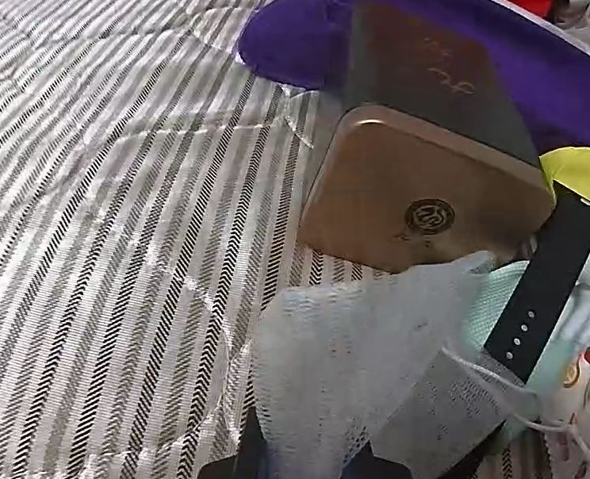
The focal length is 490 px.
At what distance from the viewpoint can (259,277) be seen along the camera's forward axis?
17.3 cm

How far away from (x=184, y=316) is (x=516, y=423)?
0.116m

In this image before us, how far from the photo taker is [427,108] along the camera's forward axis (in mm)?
156

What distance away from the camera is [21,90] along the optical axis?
0.689 ft

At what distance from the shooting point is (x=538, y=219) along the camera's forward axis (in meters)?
0.160

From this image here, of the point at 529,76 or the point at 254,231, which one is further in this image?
the point at 529,76

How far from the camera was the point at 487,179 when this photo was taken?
0.151m

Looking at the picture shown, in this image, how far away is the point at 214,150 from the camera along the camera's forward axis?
21.2cm

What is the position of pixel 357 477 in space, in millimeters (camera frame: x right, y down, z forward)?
(12, 46, 86)

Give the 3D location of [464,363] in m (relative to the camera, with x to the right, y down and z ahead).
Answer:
(0.052, 0.037, 0.139)

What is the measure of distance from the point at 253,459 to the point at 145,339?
2.78 inches

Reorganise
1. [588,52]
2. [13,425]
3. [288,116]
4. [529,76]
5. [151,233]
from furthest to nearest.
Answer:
[588,52], [529,76], [288,116], [151,233], [13,425]

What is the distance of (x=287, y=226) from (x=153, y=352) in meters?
0.074

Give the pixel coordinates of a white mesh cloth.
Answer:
(339, 374)

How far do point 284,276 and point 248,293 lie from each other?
0.62 inches

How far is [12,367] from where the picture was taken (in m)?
0.128

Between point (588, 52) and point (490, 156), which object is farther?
point (588, 52)

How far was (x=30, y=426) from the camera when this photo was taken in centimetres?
11.9
